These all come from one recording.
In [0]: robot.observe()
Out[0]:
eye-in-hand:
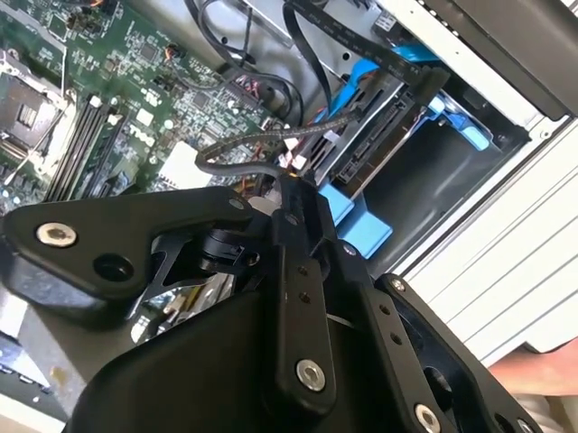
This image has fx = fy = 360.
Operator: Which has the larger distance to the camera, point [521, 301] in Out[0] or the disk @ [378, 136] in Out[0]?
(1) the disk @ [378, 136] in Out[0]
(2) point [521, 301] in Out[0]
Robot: 2
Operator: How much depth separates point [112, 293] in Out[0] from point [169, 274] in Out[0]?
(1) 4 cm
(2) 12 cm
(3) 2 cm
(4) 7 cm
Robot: 1
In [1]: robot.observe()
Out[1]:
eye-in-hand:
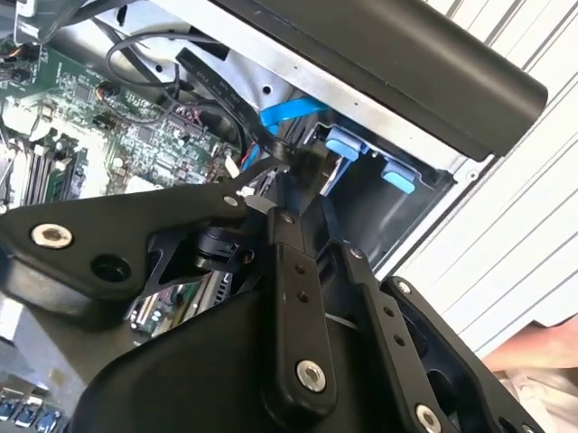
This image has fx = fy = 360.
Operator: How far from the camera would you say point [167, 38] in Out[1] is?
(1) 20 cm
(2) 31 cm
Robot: 1
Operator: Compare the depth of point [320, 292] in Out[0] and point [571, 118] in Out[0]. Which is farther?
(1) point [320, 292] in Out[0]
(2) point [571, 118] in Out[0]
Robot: 2
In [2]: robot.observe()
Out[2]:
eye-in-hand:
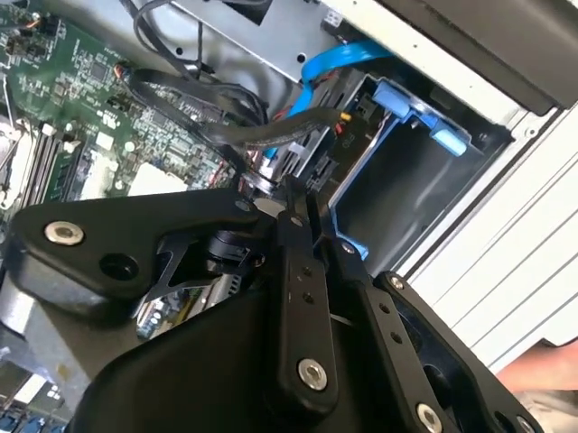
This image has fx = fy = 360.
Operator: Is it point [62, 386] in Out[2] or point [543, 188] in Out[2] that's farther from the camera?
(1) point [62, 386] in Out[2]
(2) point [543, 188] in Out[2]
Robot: 2
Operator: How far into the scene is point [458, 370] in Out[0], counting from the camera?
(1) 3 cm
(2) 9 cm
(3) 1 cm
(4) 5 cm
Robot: 2
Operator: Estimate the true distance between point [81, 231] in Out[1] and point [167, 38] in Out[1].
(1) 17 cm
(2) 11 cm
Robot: 1
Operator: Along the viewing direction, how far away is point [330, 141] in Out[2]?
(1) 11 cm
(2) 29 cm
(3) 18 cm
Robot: 3
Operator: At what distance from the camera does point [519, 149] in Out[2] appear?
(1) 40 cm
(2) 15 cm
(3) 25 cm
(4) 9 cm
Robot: 2
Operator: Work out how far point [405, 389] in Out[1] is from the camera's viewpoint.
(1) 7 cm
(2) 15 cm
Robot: 1
